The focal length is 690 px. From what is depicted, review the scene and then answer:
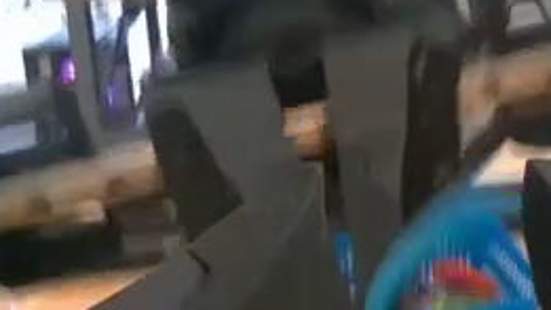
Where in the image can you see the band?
[393,268]

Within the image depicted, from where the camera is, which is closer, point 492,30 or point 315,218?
point 315,218

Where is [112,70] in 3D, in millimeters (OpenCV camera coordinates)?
(-530, -285, 2340)

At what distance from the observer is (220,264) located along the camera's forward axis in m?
0.073

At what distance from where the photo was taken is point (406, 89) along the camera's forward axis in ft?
0.516

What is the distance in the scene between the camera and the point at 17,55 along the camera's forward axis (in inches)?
147.35

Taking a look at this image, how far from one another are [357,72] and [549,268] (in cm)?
7.8

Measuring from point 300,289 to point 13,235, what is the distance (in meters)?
0.129

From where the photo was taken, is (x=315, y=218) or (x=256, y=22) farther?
(x=256, y=22)

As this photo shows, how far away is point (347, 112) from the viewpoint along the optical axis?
0.512 ft

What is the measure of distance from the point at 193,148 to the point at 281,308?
0.303 ft

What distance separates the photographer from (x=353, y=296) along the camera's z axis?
0.131m

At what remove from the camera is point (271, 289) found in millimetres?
72

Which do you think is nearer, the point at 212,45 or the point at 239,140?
the point at 239,140

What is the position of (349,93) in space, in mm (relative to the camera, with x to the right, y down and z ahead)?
(17, -14, 158)

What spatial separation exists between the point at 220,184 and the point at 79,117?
0.047 metres

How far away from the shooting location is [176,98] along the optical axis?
16.3 cm

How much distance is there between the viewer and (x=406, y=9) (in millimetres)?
177
